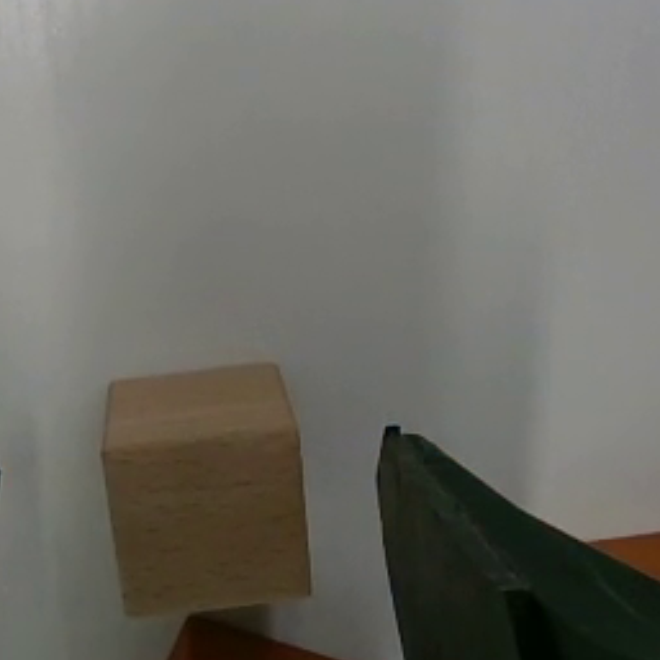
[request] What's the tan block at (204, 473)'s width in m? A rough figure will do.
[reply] 0.03 metres
